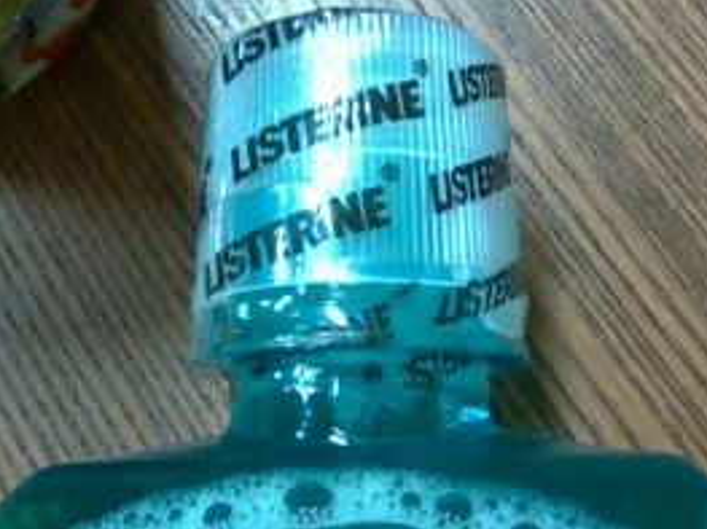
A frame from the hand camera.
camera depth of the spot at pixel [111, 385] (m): 0.11
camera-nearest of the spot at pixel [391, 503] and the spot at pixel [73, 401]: spot at pixel [391, 503]
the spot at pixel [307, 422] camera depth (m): 0.07
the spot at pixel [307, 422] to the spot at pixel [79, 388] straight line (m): 0.05
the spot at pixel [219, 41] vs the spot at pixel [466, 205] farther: spot at pixel [219, 41]
